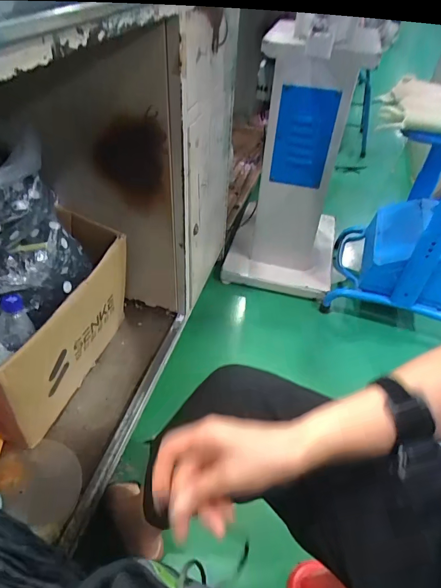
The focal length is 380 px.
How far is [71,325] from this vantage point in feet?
2.463

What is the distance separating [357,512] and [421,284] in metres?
0.847

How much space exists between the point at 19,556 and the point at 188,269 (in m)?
0.721

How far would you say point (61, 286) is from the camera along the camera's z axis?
2.388ft

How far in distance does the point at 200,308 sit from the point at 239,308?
0.145m

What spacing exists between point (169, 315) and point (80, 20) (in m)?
0.761

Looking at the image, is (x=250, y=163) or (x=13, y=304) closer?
(x=13, y=304)

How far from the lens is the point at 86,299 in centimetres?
77.6

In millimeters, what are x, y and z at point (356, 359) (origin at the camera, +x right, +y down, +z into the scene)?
(445, 216, 1260)

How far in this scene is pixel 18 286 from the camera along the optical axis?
0.663 metres

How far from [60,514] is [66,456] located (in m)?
0.107

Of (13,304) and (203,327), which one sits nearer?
(13,304)

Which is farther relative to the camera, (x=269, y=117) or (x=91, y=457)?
(x=269, y=117)

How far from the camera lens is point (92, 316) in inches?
32.39

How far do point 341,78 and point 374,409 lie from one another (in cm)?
88.4

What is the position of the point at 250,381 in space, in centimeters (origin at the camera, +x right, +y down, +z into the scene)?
(3.9, 11.5, 50.3)

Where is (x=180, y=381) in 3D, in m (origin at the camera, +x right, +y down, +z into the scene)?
(-0.128, 0.281, 1.236)

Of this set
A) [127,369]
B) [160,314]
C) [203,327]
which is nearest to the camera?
[127,369]

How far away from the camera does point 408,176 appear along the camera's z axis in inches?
98.42

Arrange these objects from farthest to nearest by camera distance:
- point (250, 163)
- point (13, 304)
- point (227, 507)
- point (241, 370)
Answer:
point (250, 163) → point (13, 304) → point (241, 370) → point (227, 507)

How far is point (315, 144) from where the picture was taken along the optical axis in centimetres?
103.4

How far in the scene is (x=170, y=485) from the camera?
12.89 inches

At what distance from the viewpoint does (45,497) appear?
0.708 metres
